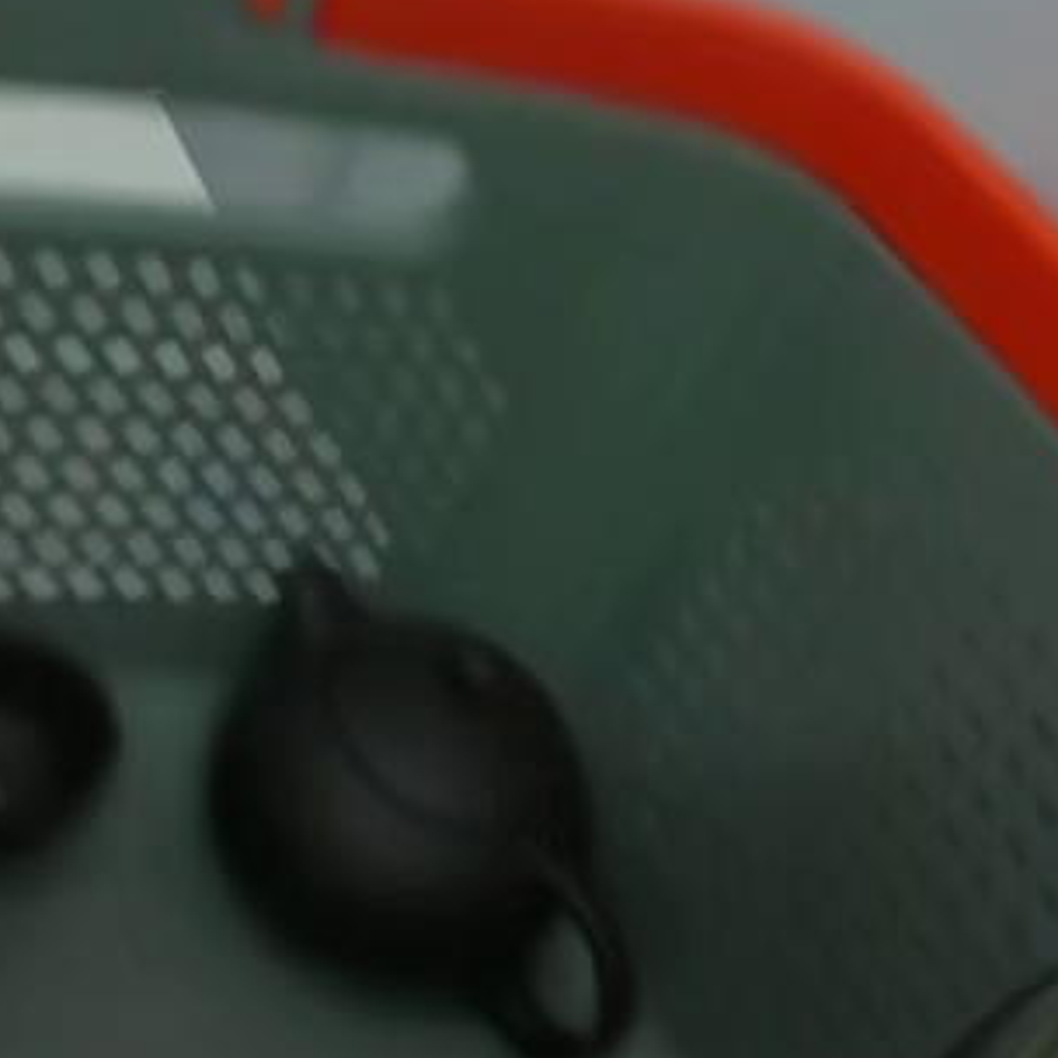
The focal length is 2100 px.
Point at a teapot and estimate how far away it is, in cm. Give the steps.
Position in the image: (405, 816)
Edges: (232, 711), (602, 896)
Apparent span = √((602 - 232)² + (896 - 711)²) = 414 px
True span ≈ 8.3 cm
Distance = focal length × true span / apparent span = 2100 × 8.3 / 414 = 42.1 cm
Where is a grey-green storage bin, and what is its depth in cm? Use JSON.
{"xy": [589, 311], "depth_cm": 42.5}
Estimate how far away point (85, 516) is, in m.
0.422
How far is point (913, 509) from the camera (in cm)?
38.4
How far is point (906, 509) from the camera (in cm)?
38.5
